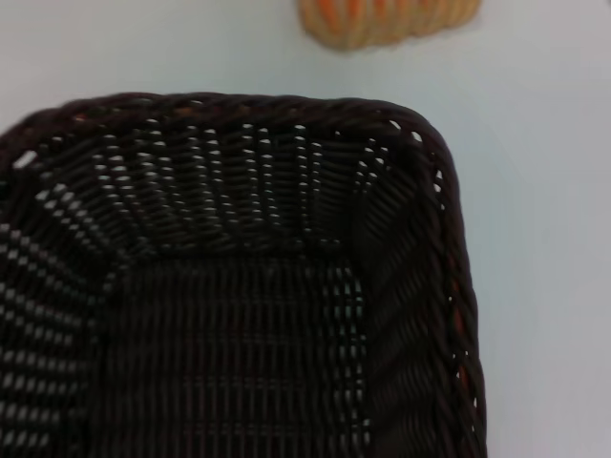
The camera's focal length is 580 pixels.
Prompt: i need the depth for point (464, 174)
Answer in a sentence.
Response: That's 15.3 inches.

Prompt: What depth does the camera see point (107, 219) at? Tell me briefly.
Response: Somewhere near 11.9 inches.

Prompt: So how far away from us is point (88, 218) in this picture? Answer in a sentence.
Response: Its depth is about 11.6 inches.

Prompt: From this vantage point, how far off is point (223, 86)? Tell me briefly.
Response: Approximately 15.3 inches.

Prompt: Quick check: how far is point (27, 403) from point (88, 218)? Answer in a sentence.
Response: It comes to 3.6 inches.

